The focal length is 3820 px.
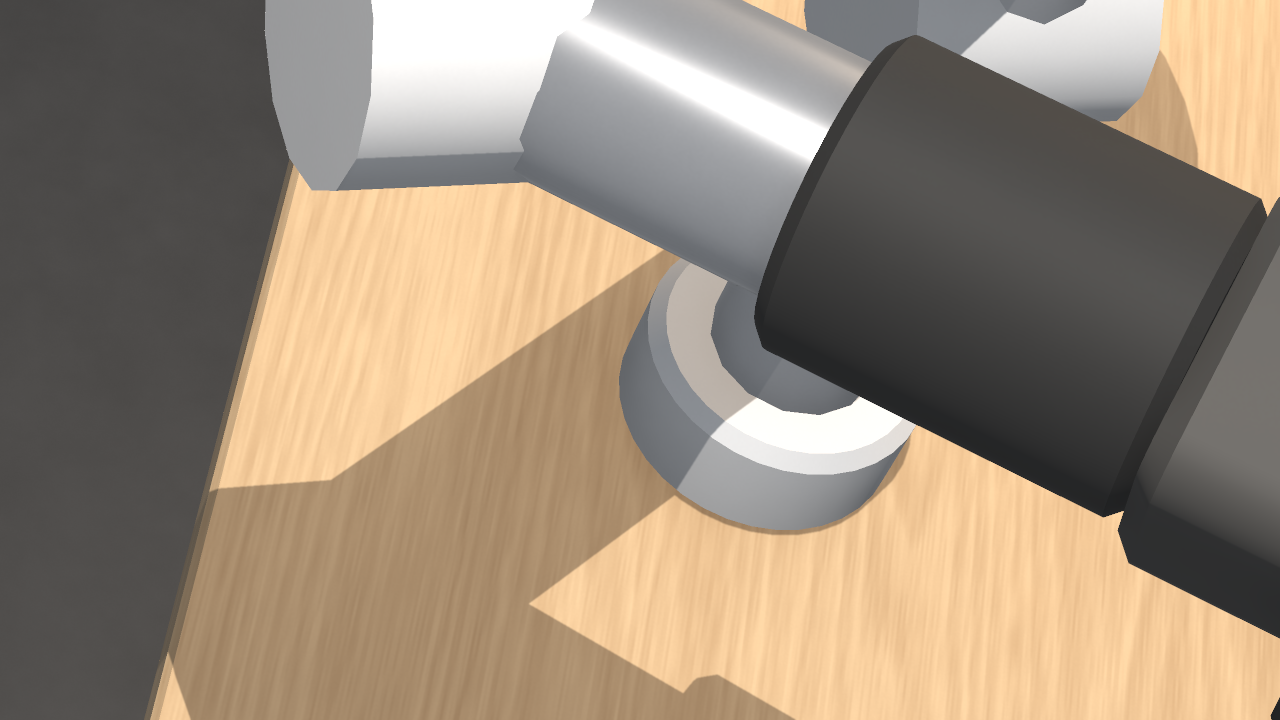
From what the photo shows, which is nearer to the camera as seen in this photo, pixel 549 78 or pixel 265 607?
pixel 549 78

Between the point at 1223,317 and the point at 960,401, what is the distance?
47mm

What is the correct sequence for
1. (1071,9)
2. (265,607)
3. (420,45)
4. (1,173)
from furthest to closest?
1. (1,173)
2. (265,607)
3. (1071,9)
4. (420,45)

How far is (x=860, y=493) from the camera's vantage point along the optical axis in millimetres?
1037

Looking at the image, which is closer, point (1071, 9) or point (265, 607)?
point (1071, 9)

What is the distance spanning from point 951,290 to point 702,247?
0.051 meters

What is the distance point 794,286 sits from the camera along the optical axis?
26.10 inches

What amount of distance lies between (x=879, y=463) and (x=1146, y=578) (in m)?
0.094

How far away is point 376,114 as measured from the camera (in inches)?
26.22

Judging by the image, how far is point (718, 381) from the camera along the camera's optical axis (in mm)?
1018

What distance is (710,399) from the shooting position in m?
1.014

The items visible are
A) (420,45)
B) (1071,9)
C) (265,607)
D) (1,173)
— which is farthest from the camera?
(1,173)

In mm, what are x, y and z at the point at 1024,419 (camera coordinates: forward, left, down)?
(658, -66, 10)

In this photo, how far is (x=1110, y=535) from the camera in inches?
42.27

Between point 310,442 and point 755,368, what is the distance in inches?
4.70

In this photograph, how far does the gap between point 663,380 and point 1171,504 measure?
382 millimetres

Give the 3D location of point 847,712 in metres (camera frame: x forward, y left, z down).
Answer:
(1.011, -0.055, 0.093)

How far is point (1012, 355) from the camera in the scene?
652mm

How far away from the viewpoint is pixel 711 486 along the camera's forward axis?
1024mm

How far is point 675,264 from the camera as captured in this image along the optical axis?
3.421 feet

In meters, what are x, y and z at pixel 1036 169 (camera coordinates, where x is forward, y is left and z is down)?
(0.656, -0.068, -0.033)

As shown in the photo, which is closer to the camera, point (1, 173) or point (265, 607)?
point (265, 607)

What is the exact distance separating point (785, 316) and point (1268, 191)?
0.534 metres
